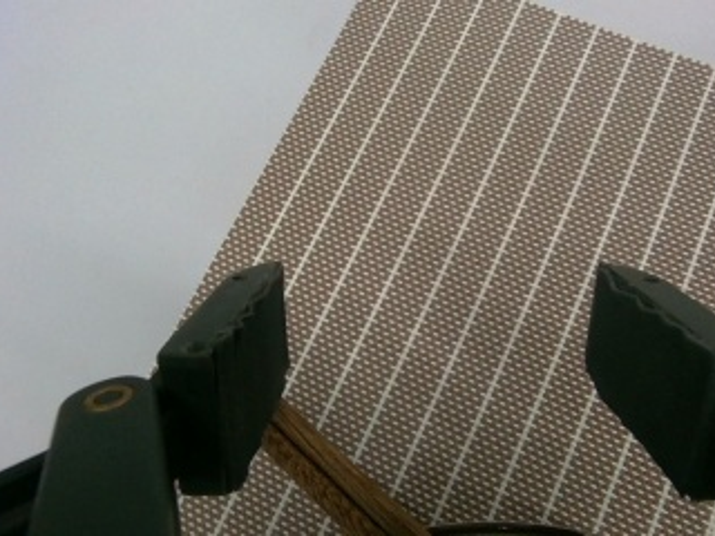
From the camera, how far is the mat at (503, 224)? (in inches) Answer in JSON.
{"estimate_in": 5.5}
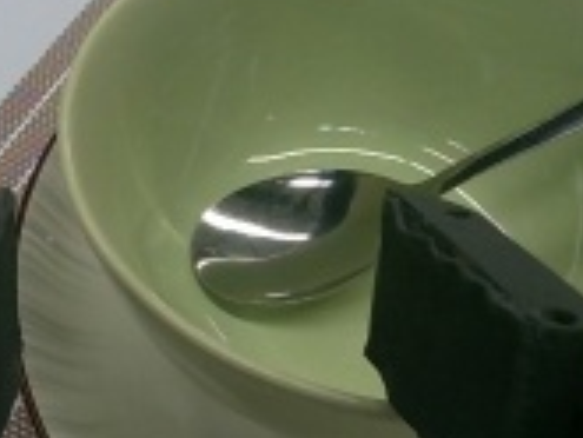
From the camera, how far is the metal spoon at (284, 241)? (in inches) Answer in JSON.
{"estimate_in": 7.1}
